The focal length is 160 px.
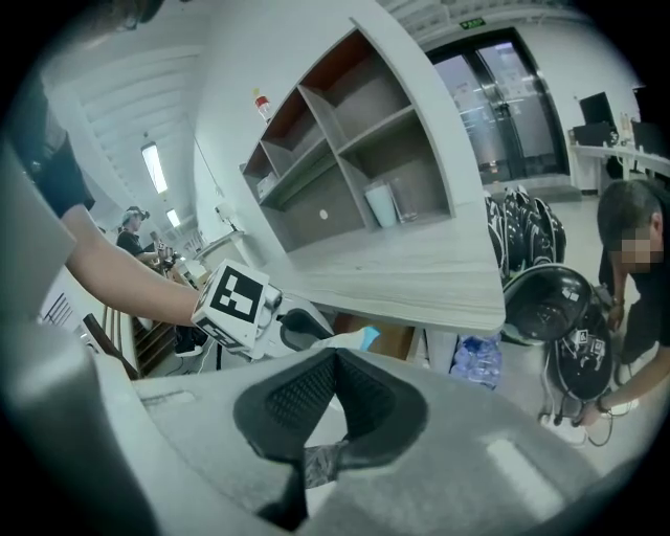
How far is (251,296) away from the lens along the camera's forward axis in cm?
17.1

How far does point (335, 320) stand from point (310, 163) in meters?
0.604

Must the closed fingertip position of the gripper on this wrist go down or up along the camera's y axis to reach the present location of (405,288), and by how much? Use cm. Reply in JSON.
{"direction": "up", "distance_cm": 2.4}

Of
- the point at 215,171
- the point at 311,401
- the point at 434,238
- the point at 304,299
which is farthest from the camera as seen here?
the point at 215,171

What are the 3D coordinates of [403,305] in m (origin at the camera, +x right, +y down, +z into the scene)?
(0.080, 0.046, 0.180)

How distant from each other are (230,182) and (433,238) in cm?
163.2

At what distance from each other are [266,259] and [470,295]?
1649mm

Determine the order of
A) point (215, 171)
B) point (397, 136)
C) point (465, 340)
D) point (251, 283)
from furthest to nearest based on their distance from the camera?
point (215, 171) > point (465, 340) > point (397, 136) > point (251, 283)

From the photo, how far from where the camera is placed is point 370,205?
507 mm

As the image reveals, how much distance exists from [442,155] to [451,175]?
64 mm

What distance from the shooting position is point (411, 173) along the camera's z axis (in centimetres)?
43.4

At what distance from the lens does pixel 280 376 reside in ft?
0.199

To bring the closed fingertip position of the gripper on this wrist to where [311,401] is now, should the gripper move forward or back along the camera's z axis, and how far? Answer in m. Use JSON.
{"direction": "back", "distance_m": 0.036}

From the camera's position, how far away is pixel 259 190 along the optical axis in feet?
2.618

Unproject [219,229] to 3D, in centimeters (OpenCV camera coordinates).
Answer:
(-194.2, -62.0, 222.4)

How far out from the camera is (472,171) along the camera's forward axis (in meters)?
0.323

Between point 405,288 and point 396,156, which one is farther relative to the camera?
point 396,156

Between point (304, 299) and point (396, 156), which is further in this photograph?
point (396, 156)

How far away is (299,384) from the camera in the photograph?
0.063 metres

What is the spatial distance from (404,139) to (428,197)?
0.645 feet

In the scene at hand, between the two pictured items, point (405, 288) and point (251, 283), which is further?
point (405, 288)

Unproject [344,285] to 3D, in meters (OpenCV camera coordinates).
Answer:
(0.015, 0.033, 0.288)

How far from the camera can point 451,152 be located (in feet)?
1.081

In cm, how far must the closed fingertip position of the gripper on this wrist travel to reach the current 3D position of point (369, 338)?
9.1

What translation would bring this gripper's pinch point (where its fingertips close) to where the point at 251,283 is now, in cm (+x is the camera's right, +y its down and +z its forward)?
(-9.6, -3.4, 7.1)

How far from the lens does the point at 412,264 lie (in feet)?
0.807

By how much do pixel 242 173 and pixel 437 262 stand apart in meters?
1.043
